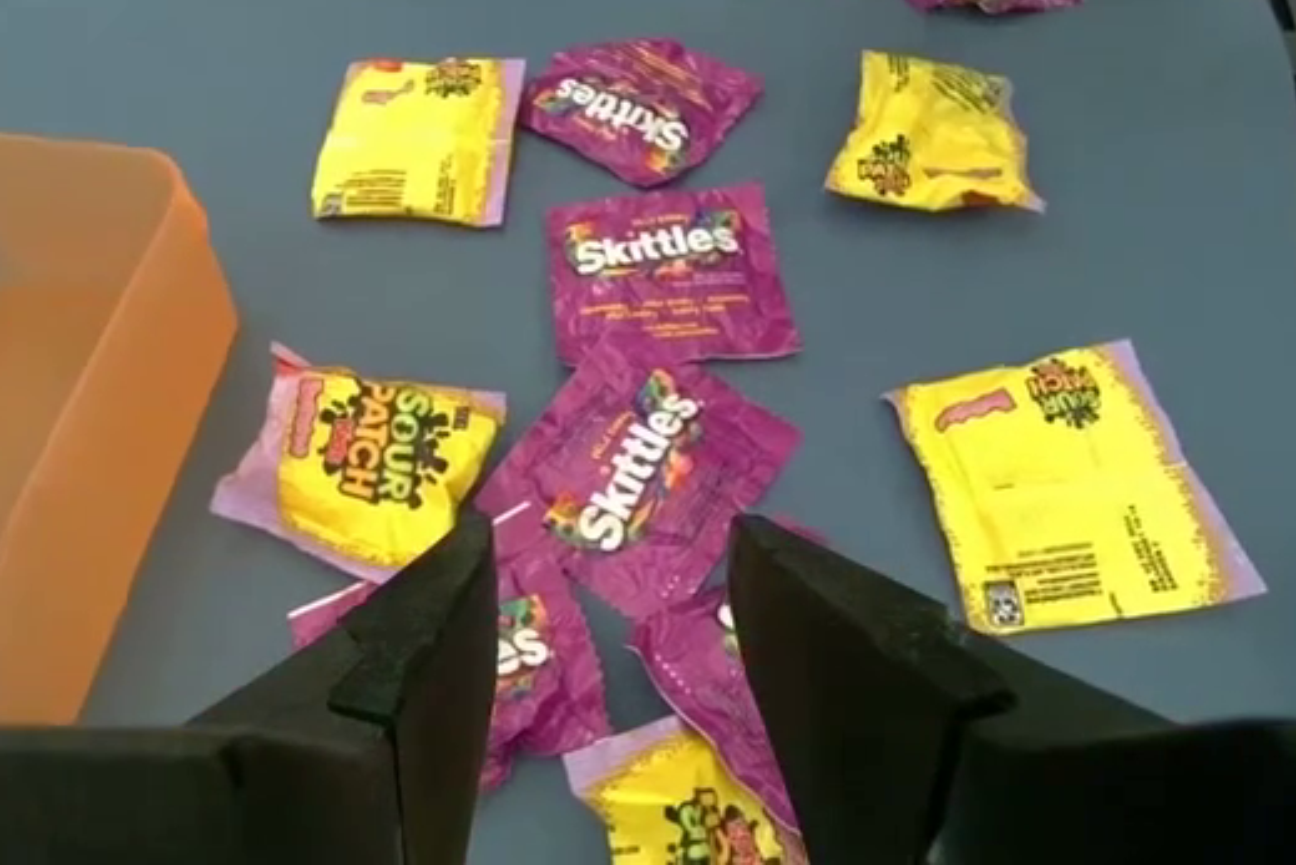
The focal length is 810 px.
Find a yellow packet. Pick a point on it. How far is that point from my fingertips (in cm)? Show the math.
Where the fingertips would meet: pixel (606, 565), depth ~ 11.0 cm
Yellow packet: pixel (1082, 519), depth ~ 23.3 cm
Forward = object depth - fingertip depth = 23.3 - 11.0 = 12.3 cm
Right of the fingertips ~ 15.1 cm
Down from the fingertips ~ 0.9 cm
Straight-line distance = sqrt(forward**2 + right**2 + down**2) = sqrt(12.3**2 + 15.1**2 + 0.9**2) = 19.5 cm
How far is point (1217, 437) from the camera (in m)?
0.249
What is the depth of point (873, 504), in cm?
24.7
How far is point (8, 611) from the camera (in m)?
0.195
